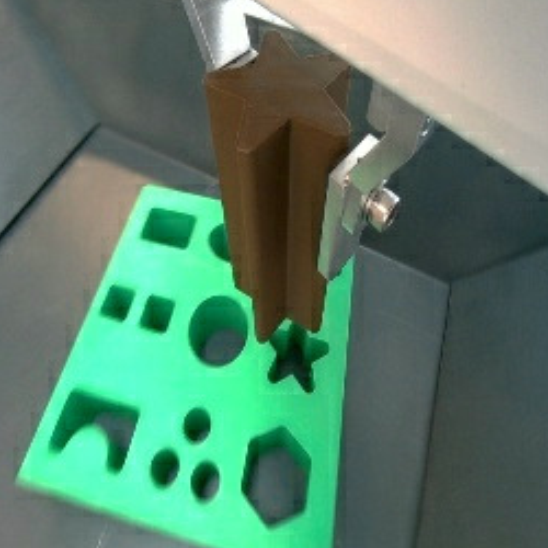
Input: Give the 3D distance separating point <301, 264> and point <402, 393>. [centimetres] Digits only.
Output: 23.1
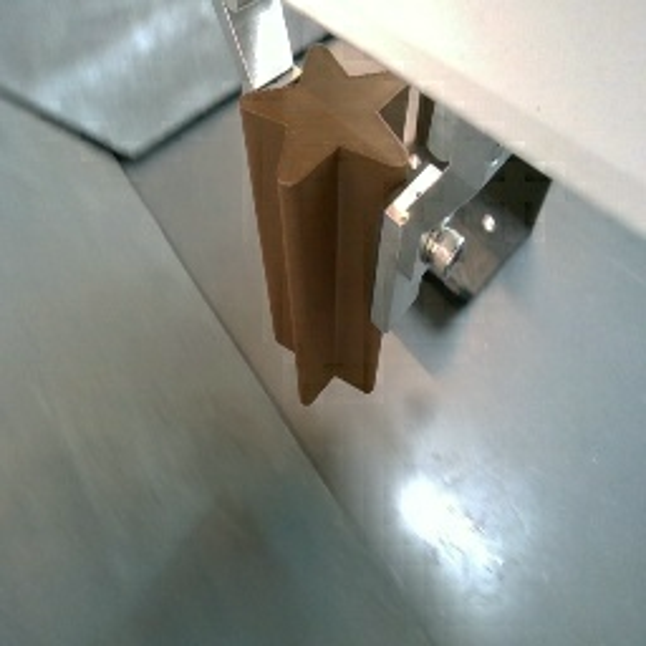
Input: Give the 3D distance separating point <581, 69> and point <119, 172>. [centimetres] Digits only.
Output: 38.6
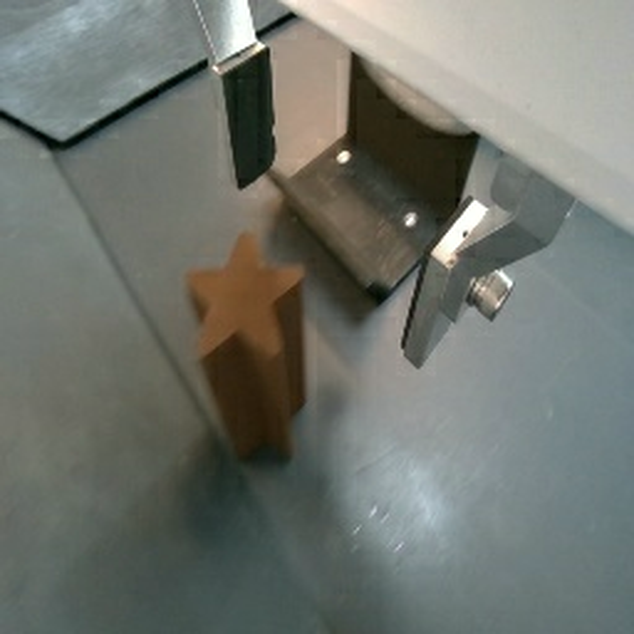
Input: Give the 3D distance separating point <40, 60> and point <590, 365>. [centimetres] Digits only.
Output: 49.7
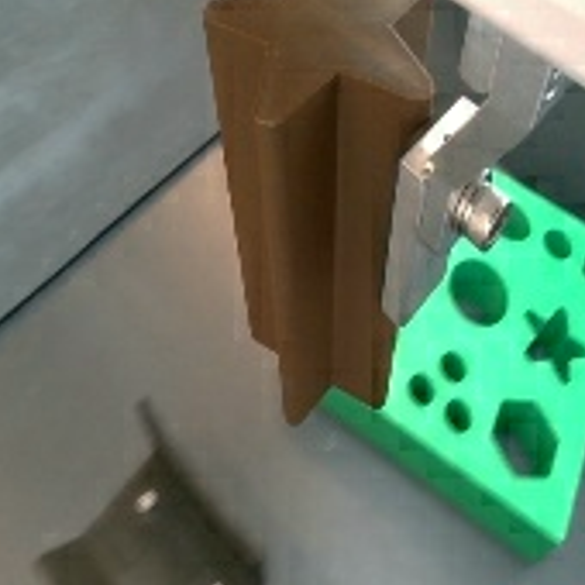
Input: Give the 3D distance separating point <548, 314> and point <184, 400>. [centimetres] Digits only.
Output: 31.7
